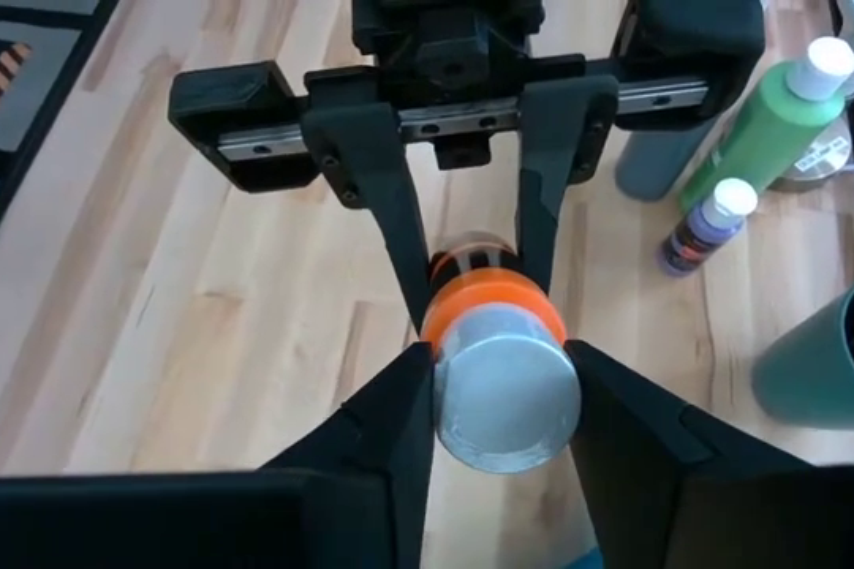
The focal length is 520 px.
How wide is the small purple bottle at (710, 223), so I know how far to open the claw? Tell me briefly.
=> The small purple bottle at (710, 223) measures 3.2 cm across.
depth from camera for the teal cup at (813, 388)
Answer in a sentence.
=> Judging by eye, the teal cup at (813, 388) is 29.6 cm from the camera.
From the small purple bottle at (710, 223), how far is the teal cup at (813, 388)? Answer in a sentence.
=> The Euclidean distance from the small purple bottle at (710, 223) to the teal cup at (813, 388) measures 11.5 cm.
